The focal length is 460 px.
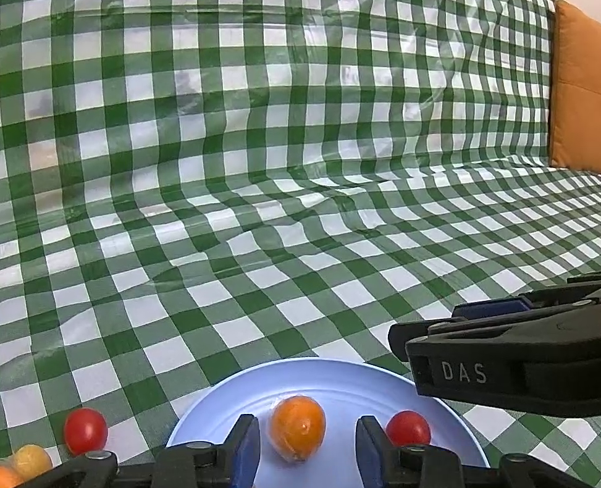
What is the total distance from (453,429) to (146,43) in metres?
0.517

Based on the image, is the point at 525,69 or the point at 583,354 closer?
the point at 583,354

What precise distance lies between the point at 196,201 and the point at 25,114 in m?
0.242

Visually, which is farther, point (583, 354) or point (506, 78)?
point (506, 78)

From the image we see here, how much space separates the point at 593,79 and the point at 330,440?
112.5 cm

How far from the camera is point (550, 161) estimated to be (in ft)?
3.240

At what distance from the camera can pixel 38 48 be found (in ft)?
1.364

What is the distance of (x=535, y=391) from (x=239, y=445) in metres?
0.079

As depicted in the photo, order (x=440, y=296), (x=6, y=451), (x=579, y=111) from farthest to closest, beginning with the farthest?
(x=579, y=111)
(x=440, y=296)
(x=6, y=451)

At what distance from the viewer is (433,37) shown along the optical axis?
0.727m

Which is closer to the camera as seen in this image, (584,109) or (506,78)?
(506,78)

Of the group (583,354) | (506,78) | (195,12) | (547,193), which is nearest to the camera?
(583,354)

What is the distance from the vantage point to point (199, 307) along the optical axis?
0.397 metres

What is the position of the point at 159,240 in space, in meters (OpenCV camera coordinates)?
(-0.151, -0.006, 0.480)

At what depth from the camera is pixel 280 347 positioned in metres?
0.366

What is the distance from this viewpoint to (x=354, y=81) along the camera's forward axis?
66.6 cm

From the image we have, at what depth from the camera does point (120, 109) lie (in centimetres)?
50.3

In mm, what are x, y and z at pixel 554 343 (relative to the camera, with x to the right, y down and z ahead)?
(62, 22, 98)

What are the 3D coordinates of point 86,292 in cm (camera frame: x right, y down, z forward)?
(-20.2, 4.0, 39.8)

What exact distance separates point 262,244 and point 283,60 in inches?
10.85

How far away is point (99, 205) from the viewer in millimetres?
521

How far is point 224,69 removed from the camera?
56.2 cm

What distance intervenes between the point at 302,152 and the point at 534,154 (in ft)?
2.070
